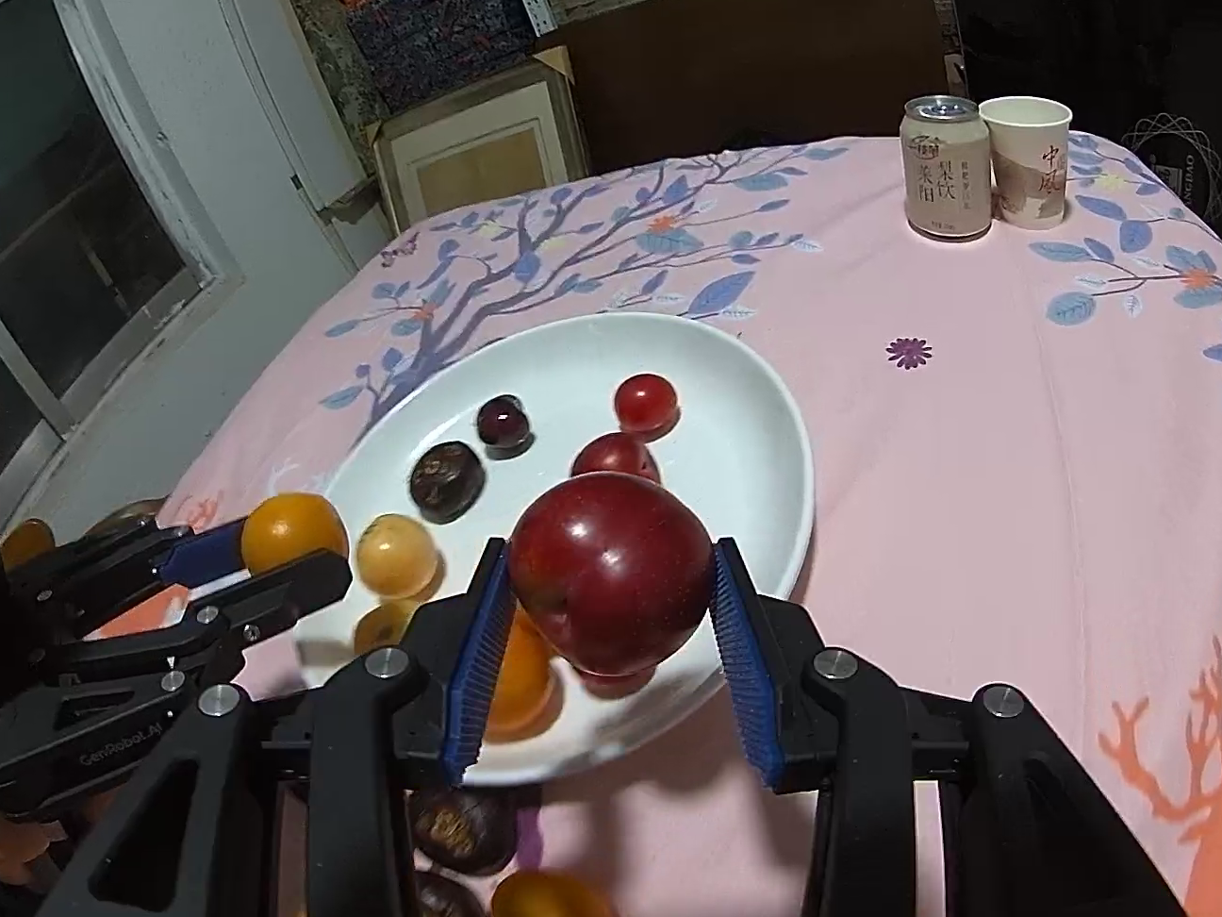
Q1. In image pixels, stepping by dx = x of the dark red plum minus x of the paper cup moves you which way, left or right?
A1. left

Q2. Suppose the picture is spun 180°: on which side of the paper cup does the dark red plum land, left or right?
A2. right

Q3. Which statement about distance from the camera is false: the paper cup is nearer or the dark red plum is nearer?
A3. the paper cup is nearer

